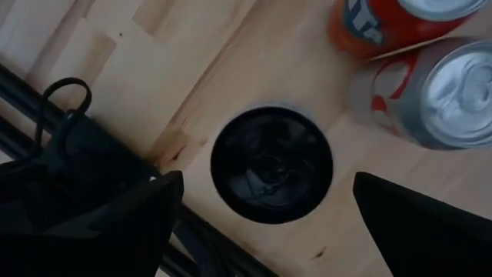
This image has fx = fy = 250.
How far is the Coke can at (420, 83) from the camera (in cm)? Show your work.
True size ≈ 5.8 cm
Edges: (420, 48), (420, 145)
Size in the image = 145 - 48 = 97 px
Distance = focal length · true size / size in the image = 250 · 5.8 / 97 = 14.9 cm
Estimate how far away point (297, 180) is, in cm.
12.0
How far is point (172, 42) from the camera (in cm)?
25.6
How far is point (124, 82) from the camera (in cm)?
26.7
